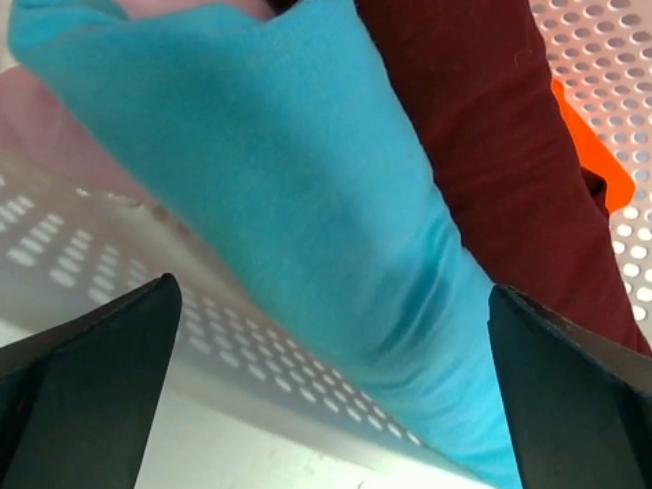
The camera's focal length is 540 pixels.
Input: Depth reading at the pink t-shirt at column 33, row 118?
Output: 6.2 inches
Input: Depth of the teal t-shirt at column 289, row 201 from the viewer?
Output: 5.7 inches
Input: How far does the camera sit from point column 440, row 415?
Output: 7.5 inches
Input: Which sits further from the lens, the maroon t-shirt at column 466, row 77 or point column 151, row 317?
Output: The maroon t-shirt at column 466, row 77
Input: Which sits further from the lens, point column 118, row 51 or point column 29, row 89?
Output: Point column 29, row 89
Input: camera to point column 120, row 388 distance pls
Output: 4.6 inches
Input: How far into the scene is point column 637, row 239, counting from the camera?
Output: 11.7 inches
